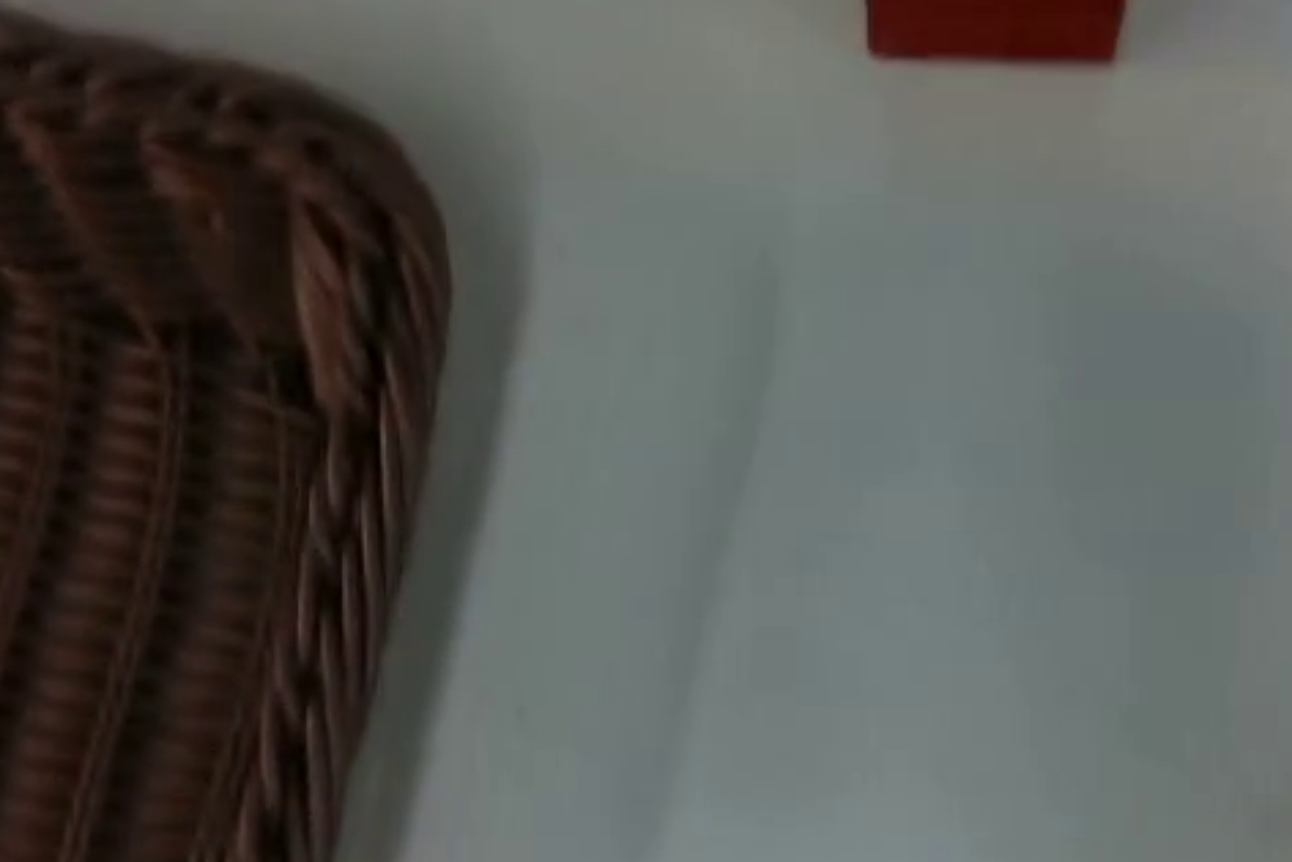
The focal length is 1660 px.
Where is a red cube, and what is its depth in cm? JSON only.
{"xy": [997, 9], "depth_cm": 29.8}
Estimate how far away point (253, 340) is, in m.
0.302
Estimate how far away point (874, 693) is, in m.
0.313
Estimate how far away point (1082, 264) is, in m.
0.321
